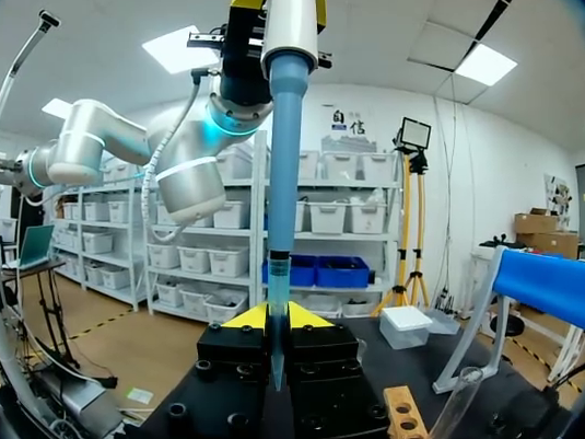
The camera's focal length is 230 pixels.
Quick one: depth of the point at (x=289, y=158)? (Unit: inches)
3.1 inches.
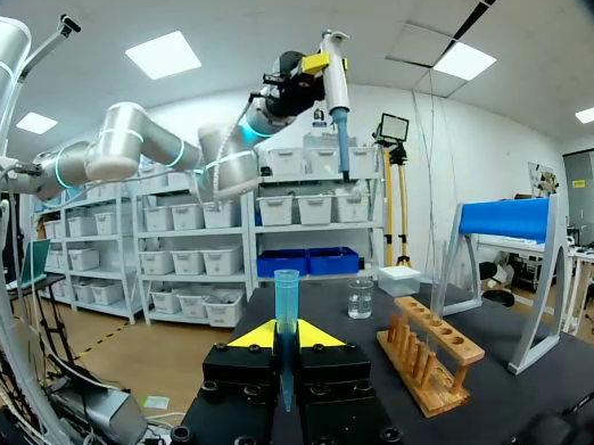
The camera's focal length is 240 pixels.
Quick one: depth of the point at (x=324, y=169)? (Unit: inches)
79.9 inches.
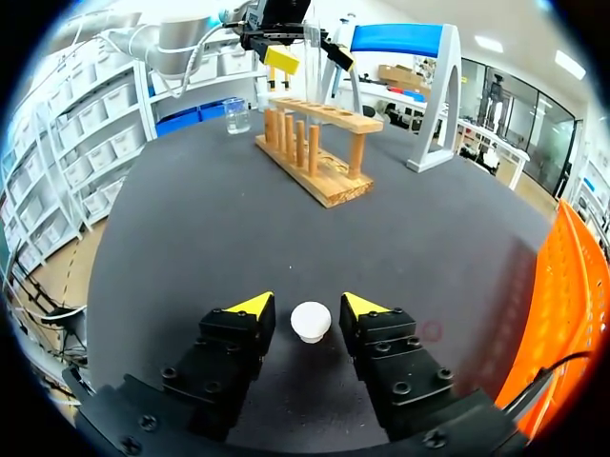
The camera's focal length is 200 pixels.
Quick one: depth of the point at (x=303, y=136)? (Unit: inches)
8.9 inches.
